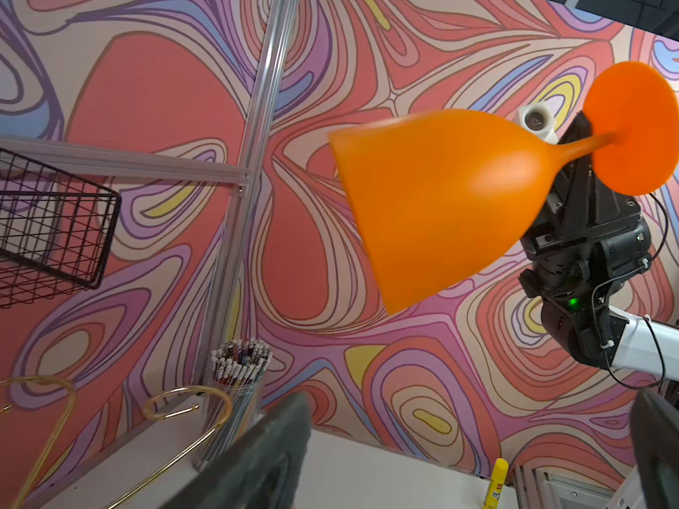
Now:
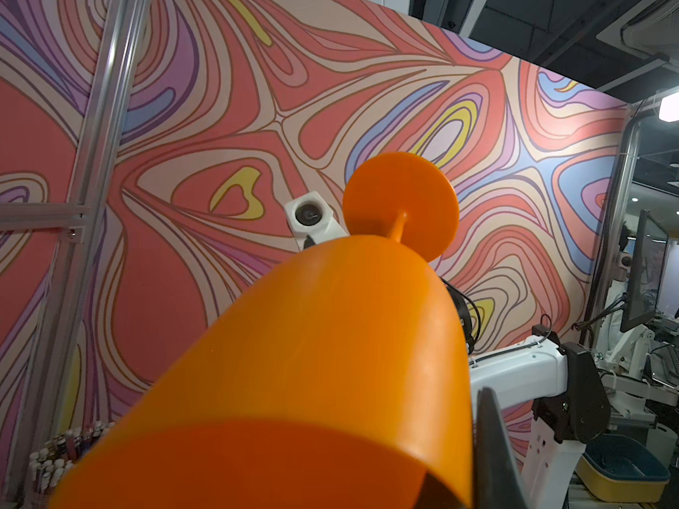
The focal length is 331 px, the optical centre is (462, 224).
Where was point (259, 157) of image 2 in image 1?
hidden
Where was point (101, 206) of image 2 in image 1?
[258, 169]
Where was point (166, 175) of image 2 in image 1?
[304, 146]
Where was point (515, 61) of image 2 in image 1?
[627, 30]
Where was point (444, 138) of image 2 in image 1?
hidden
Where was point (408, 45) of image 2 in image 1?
[513, 20]
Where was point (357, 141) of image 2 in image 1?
hidden
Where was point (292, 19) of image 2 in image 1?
[408, 4]
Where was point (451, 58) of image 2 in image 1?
[556, 31]
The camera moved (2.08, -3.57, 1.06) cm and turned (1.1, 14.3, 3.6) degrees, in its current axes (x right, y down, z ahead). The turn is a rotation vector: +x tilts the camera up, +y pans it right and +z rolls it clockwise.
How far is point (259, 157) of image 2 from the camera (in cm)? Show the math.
Match in image 1: hidden, so can't triangulate
Depth ≈ 62.9 cm
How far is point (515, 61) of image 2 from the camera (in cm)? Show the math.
Match in image 1: (627, 30)
Lens distortion: small, but non-square pixels can throw off triangulation
Depth ≈ 72.8 cm
